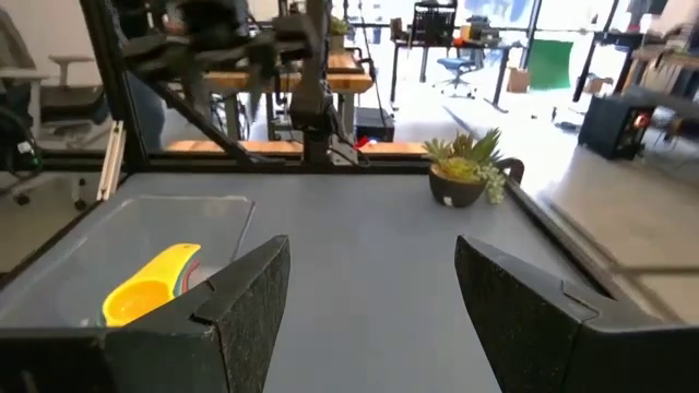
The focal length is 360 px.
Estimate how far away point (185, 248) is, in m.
0.389
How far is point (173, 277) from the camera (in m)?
0.341
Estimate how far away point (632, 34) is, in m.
3.177
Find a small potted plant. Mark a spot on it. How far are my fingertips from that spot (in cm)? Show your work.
Where the fingertips would meet: at (381, 255), depth: about 10.9 cm
Small potted plant: at (466, 174), depth: about 59.2 cm
Ahead = object depth - fingertip depth = 59.2 - 10.9 = 48.3 cm
Right of the fingertips: about 19.0 cm
Down from the fingertips: about -5.3 cm
Total distance = sqrt(ahead^2 + right^2 + down^2) = sqrt(48.3^2 + 19.0^2 + (-5.3)^2) = 52.2 cm
